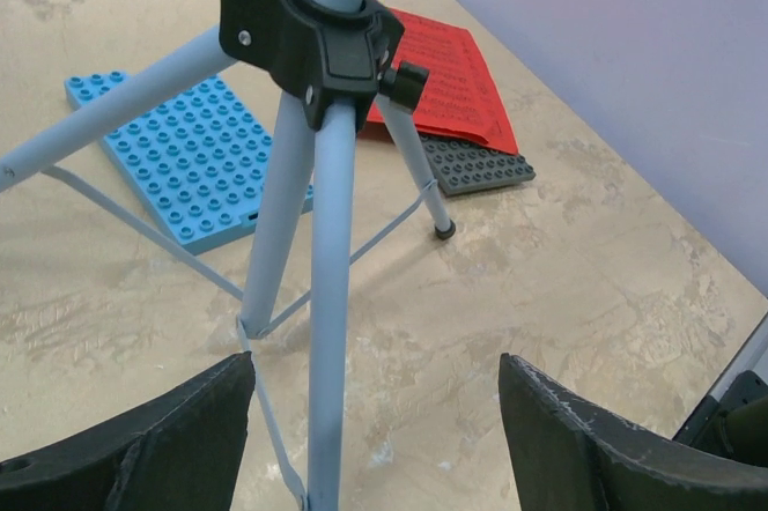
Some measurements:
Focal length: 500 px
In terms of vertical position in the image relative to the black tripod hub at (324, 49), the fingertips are further down.
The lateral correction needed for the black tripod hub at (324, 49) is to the left.
